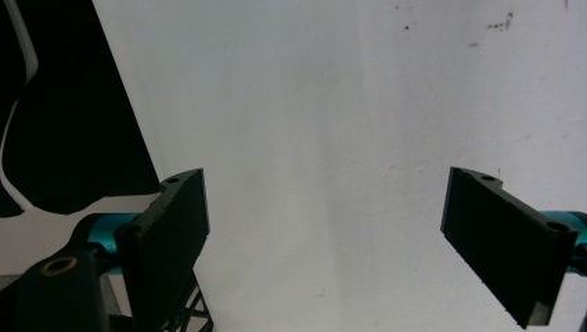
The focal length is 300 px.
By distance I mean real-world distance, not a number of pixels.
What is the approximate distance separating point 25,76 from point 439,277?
0.408 meters

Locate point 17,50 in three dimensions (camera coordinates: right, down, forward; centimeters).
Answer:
(-25.5, -10.7, 27.7)

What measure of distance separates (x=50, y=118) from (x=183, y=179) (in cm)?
30.3

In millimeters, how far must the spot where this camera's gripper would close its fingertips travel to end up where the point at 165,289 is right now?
61

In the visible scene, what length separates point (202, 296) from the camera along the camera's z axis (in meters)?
0.253

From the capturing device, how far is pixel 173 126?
21.0 cm

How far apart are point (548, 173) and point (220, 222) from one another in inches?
9.08

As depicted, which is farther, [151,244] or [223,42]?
[223,42]

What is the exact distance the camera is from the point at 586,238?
0.231 feet

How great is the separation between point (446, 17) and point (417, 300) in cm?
20.4

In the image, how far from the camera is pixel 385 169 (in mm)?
206

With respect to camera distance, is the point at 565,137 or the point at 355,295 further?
the point at 355,295

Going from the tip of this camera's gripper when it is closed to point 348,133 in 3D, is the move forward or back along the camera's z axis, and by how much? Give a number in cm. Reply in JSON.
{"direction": "forward", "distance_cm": 8.9}

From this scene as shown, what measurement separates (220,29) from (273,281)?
189 millimetres

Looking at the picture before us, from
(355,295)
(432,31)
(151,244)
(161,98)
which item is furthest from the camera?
(355,295)

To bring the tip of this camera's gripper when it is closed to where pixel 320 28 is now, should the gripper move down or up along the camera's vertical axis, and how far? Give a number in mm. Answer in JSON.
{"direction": "up", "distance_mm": 90}

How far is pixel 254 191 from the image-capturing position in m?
0.219

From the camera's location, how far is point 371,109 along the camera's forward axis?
0.195 m

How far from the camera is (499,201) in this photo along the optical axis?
0.253 ft

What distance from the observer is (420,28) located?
0.179m

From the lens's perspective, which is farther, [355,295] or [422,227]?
[355,295]

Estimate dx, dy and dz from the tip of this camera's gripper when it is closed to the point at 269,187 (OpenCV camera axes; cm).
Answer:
(-2.6, 0.9, 10.5)

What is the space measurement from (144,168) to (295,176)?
0.630 ft

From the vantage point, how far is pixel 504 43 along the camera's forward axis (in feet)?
0.583

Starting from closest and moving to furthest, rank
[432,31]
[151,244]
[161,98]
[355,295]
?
[151,244] < [432,31] < [161,98] < [355,295]

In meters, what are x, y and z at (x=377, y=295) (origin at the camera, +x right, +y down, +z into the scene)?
(0.067, 0.103, 0.238)

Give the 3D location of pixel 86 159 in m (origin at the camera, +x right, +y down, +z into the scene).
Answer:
(-0.218, -0.006, 0.315)
